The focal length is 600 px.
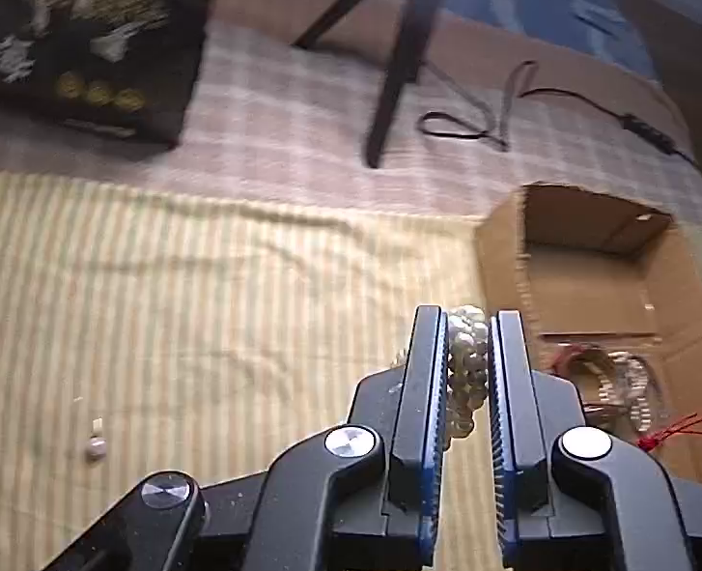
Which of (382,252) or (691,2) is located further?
(691,2)

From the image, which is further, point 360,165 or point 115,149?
point 360,165

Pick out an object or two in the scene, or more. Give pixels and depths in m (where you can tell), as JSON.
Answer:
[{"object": "black bag", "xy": [47, 20], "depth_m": 0.286}, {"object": "small loose bead", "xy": [96, 447], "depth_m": 0.276}, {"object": "open cardboard box", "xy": [511, 233], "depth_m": 0.359}, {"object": "pearl necklace", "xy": [469, 378]}, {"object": "tripod", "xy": [405, 49], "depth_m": 0.385}]

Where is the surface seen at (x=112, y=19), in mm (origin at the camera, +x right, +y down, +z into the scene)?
(-140, -139, 291)

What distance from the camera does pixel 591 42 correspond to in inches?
27.05

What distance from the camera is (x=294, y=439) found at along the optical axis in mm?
313

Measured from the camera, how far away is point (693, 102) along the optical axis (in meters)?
1.450

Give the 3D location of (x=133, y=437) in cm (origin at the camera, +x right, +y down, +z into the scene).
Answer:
(-11.2, 8.0, 28.6)

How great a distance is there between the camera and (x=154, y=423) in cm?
29.4

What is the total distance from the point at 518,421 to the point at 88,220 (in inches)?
11.93

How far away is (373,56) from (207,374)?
317 millimetres

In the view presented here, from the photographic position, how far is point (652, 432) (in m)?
0.389

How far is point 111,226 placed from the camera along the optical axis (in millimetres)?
331

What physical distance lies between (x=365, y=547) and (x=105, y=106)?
12.94 inches

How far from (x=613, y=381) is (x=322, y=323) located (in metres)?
0.206

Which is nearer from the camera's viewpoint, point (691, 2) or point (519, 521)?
point (519, 521)

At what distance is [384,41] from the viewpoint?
19.91 inches

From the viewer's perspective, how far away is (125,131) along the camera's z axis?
0.352m
